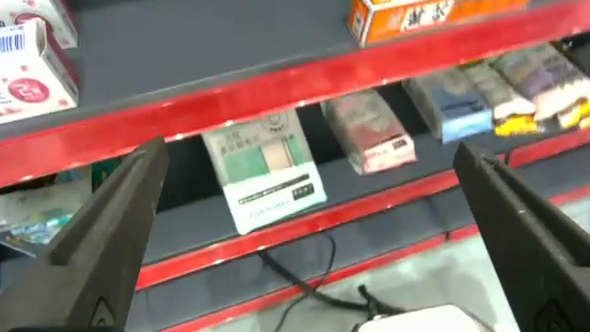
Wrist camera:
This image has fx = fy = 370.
Measured from the camera, the closer of the spot at (261,200) and the spot at (385,21) is the spot at (385,21).
Measured from the camera, the closer of the spot at (187,162) and the spot at (400,273) is the spot at (187,162).
Measured from the camera, the closer of the spot at (298,77) and the spot at (437,93) is the spot at (298,77).
